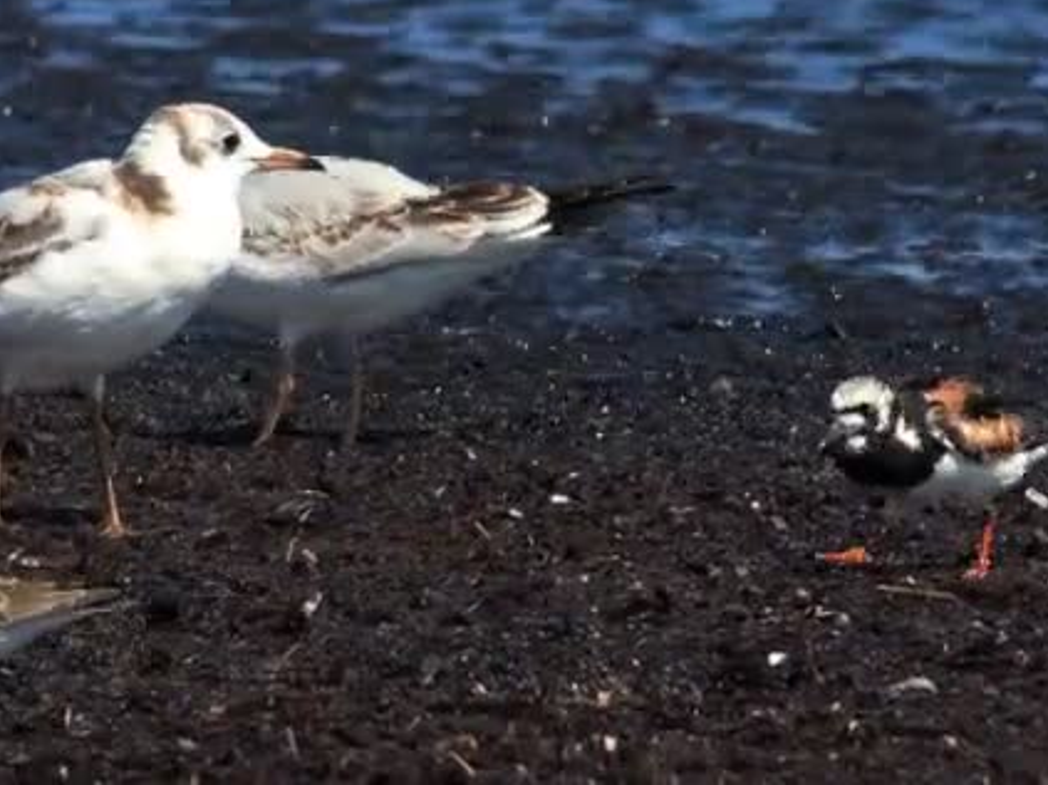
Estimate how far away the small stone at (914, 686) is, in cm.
1026.6
